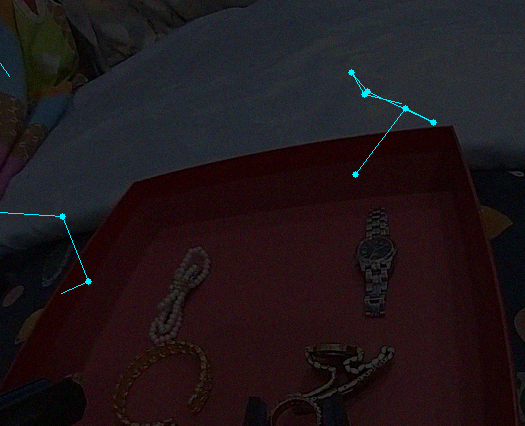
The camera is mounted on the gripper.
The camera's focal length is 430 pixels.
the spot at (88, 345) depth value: 0.254 metres
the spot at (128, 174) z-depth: 0.385 metres
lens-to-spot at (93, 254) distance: 0.277 metres
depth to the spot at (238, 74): 0.537 metres
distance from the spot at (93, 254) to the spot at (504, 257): 0.257 metres
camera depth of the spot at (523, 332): 0.167 metres
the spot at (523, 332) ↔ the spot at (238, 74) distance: 0.463 metres
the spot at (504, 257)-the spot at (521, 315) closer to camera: The spot at (521, 315)
